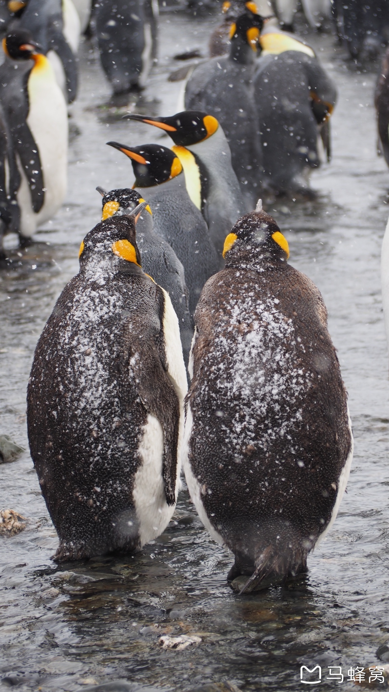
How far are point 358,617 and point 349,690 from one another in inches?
27.7

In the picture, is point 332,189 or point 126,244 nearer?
point 126,244

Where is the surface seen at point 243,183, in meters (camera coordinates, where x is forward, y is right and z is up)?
(14.27, 0.38, 1.25)

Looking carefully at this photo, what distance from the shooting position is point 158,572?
17.5 feet

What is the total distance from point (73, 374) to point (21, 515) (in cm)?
98

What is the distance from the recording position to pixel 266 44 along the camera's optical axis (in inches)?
631

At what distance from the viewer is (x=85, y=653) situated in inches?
171

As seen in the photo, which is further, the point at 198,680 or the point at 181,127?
the point at 181,127

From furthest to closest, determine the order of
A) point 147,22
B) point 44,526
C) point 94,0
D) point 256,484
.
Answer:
point 94,0 → point 147,22 → point 44,526 → point 256,484

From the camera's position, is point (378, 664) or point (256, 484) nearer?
point (378, 664)

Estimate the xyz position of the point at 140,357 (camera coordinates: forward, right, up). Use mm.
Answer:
(5410, -159, -35)

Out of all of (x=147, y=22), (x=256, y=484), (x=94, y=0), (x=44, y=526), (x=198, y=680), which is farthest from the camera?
(x=94, y=0)

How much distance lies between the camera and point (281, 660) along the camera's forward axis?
13.8 feet

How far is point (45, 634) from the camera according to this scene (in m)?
4.59

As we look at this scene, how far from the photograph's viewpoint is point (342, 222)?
13.7 m

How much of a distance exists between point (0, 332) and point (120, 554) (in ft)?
15.7

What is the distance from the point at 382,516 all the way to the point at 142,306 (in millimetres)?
1040

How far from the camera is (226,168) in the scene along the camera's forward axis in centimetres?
940

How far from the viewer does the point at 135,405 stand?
535cm

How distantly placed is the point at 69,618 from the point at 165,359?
3.65 feet

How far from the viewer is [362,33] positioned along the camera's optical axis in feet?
79.8

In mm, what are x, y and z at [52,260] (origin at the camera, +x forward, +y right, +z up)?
(12859, -990, 595)

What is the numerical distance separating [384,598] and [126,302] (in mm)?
1274
